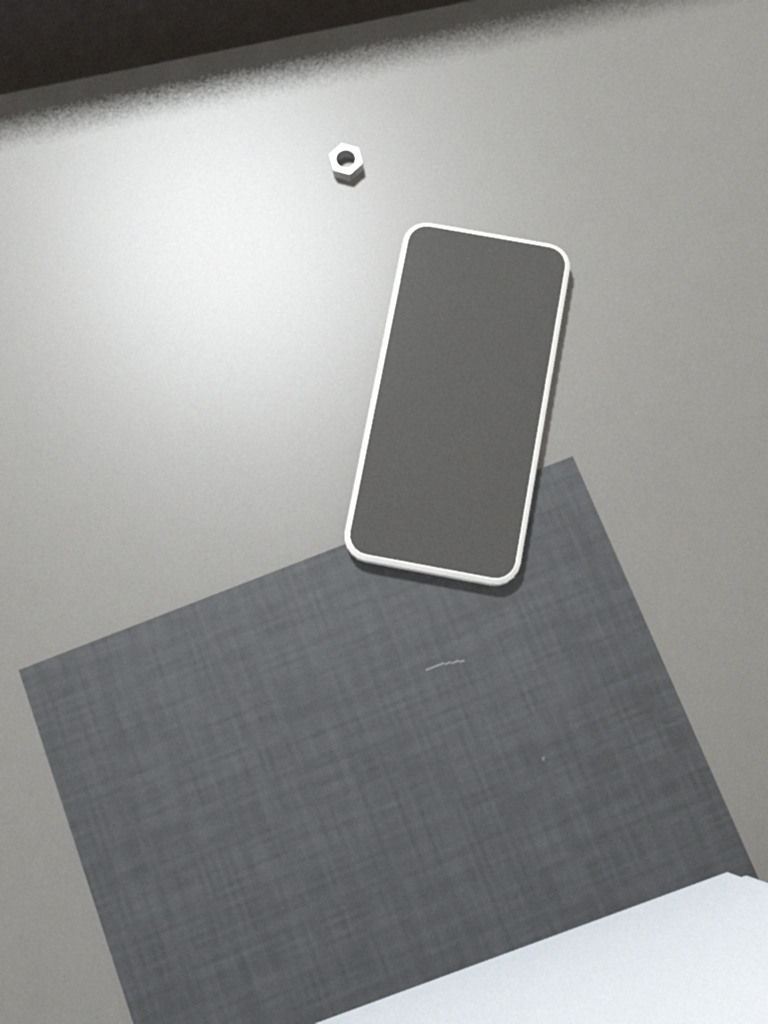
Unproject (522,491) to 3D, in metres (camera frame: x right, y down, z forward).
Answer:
(0.056, -0.008, 0.461)

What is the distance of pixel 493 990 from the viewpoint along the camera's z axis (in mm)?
382

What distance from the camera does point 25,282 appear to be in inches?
19.28

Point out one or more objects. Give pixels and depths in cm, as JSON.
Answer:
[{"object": "phone", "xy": [458, 405], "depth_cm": 46.8}]

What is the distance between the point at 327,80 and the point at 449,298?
12.0 centimetres

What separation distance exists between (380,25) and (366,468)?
0.681 ft

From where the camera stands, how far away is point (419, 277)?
18.89 inches

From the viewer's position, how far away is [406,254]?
48.2 cm

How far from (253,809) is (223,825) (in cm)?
1.3

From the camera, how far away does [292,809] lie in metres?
0.444

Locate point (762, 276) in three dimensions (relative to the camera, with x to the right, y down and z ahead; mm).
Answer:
(162, -101, 489)

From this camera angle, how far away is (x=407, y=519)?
1.505 ft

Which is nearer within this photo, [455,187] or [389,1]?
[455,187]

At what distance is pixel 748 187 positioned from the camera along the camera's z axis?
497 mm

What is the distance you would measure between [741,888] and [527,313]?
0.237m

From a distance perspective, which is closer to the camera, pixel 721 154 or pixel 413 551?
pixel 413 551

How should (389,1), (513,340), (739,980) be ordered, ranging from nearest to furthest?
(739,980), (513,340), (389,1)

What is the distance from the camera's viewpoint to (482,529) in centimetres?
45.8
